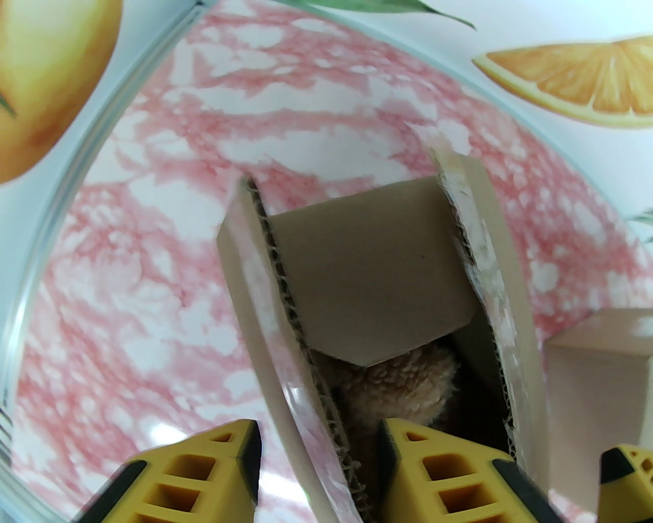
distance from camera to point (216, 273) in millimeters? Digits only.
291
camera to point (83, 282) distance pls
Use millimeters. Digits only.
274
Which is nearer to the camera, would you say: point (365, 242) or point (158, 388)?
point (365, 242)
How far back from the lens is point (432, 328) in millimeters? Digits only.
130
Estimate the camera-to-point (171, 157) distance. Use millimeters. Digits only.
297
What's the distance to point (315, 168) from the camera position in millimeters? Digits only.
311
